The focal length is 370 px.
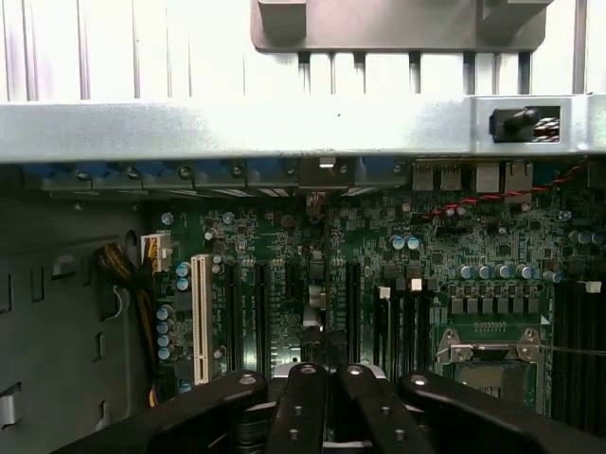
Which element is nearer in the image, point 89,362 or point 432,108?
point 432,108

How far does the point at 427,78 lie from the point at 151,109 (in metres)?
0.221

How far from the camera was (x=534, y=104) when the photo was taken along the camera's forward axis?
0.102 m

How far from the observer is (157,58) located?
10.28 inches

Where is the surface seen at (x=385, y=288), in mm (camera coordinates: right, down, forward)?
(52, 36, 233)

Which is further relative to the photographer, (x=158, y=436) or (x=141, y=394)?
(x=141, y=394)

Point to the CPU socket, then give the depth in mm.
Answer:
(492, 356), 252 mm

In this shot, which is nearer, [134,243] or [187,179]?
[187,179]

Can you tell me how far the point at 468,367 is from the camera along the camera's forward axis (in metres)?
0.253

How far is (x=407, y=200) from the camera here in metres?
0.248

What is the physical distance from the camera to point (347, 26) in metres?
0.259

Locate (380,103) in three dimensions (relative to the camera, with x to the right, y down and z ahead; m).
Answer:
(0.021, -0.035, 0.101)

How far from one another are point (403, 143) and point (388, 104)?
11mm

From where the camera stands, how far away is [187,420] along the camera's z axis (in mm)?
84

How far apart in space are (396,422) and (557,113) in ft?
0.303

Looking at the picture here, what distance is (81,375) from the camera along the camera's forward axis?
0.182m

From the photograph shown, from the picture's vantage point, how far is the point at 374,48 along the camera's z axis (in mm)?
260

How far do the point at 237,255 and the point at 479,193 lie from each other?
159 mm

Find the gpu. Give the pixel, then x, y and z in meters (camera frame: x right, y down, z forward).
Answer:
[318,312], at (0.011, 0.054, 0.249)
